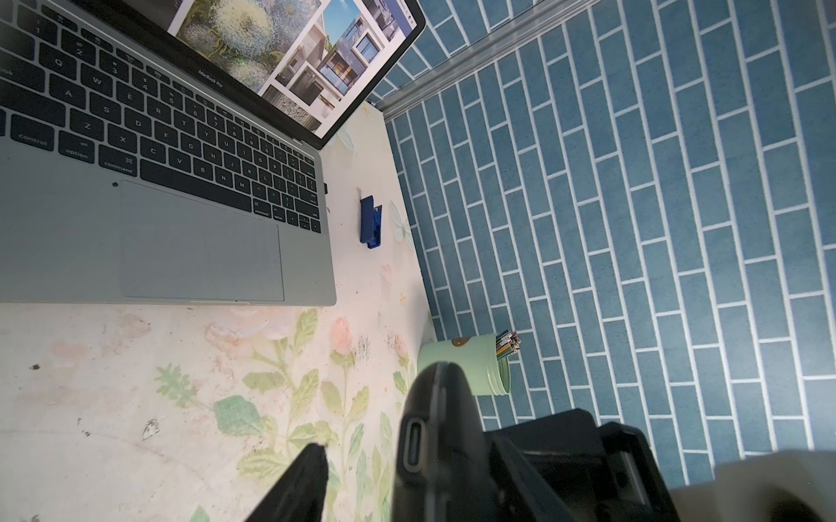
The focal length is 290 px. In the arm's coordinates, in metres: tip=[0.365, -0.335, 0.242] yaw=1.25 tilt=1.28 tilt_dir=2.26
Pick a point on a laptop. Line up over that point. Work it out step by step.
Laptop: at (175, 107)
Where the gripper would land: (113, 445)
Gap right in the image ≈ -0.051 m, after correcting for the viewing angle (in raw pixels, the point is right of the landing spot)
Gap up in the image ≈ 0.255 m
Image right, in the arm's axes = (cos(yaw), sin(yaw)) = (cos(1.25), sin(1.25)) = (0.315, 0.949)
Image up, in the arm's axes = (-sin(yaw), cos(yaw)) = (-0.949, 0.315)
Move = gap right × image right + gap up × image up = -0.051 × (0.315, 0.949) + 0.255 × (-0.949, 0.315) = (-0.258, 0.032) m
Target = tip + move = (0.365, -0.335) + (-0.258, 0.032) = (0.107, -0.303) m
Length of the move = √((-0.258)² + 0.032²) = 0.260 m
Lined up already (within 0.02 m)? 0.260 ≥ 0.02, so no
